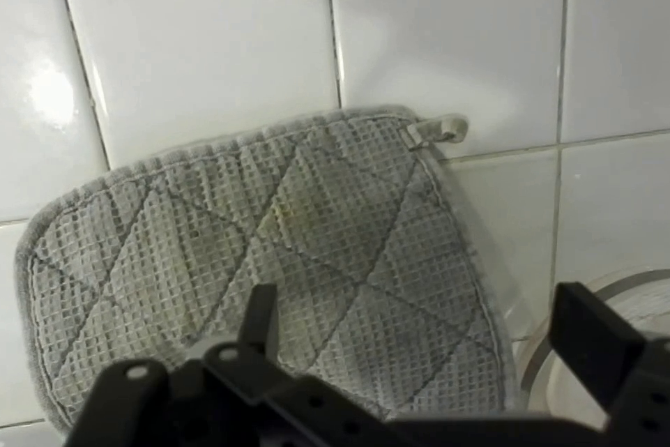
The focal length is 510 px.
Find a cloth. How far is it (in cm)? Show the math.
Pixel: (305, 243)
Edge pixels: (16, 283), (478, 257)
Apparent span = √((478 − 16)² + (283 − 257)²) = 463 px
Actual span ≈ 19.3 cm
Depth = focal length × actual span / apparent span = 510 × 19.3 / 463 = 21.3 cm
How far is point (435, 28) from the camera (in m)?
0.237
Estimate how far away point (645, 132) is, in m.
0.267
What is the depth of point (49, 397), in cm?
20.1
